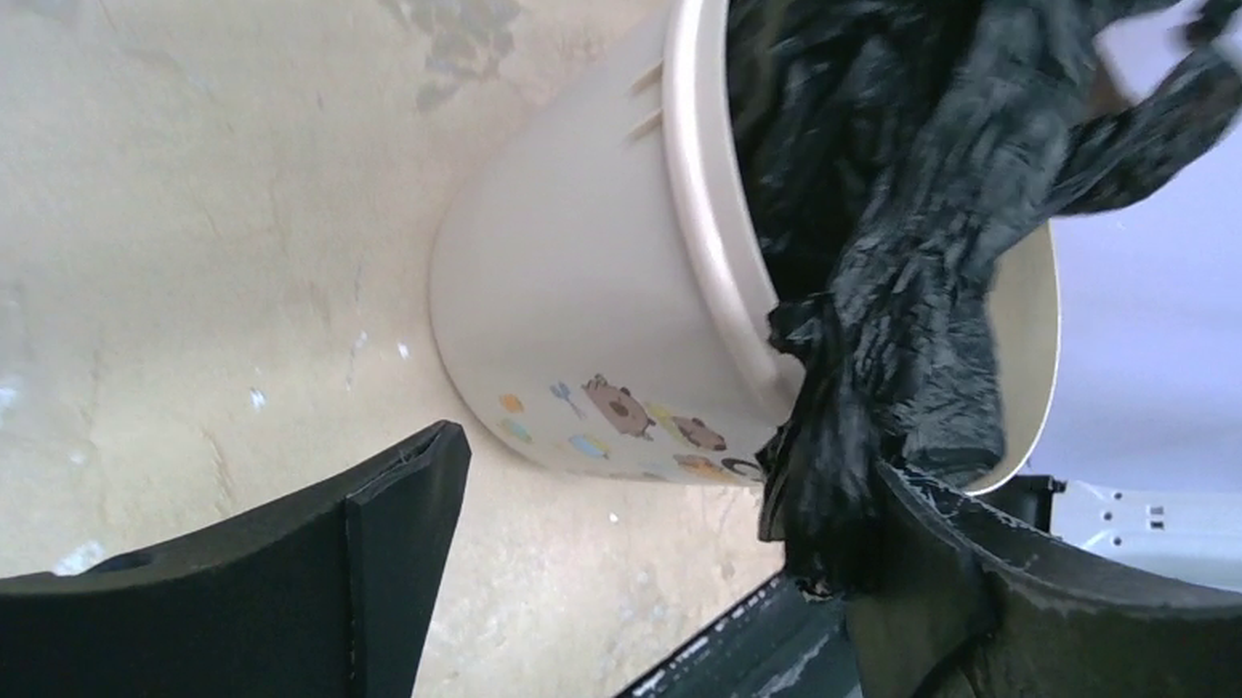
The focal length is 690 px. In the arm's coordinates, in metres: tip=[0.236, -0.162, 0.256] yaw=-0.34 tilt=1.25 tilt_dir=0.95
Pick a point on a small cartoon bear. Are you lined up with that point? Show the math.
Small cartoon bear: at (614, 401)
Spot straight below the gripper: (326, 493)
Gap right in the image ≈ 0.058 m
Gap up in the image ≈ 0.030 m
Image right, in the arm's axes = (cos(yaw), sin(yaw)) = (cos(-0.34), sin(-0.34)) = (0.943, -0.333)
Image up, in the arm's axes = (-sin(yaw), cos(yaw)) = (0.333, 0.943)
Move = gap right × image right + gap up × image up = 0.058 × (0.943, -0.333) + 0.030 × (0.333, 0.943) = (0.065, 0.009) m
Target = tip + move = (0.236, -0.162) + (0.065, 0.009) = (0.301, -0.153) m
Distance to move = √(0.065² + 0.009²) = 0.066 m
Lined up (within 0.02 m)? 0.066 ≥ 0.02, so no
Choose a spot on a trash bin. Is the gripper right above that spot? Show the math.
Trash bin: at (600, 288)
Spot straight below the gripper: (326, 493)
Gap right in the image ≈ 0.030 m
Gap up in the image ≈ 0.060 m
Image right, in the arm's axes = (cos(yaw), sin(yaw)) = (cos(-0.34), sin(-0.34)) = (0.943, -0.333)
Image up, in the arm's axes = (-sin(yaw), cos(yaw)) = (0.333, 0.943)
Move = gap right × image right + gap up × image up = 0.030 × (0.943, -0.333) + 0.060 × (0.333, 0.943) = (0.048, 0.047) m
Target = tip + move = (0.236, -0.162) + (0.048, 0.047) = (0.284, -0.115) m
Distance to move = √(0.048² + 0.047²) = 0.067 m
Lined up (within 0.02 m)? 0.067 ≥ 0.02, so no
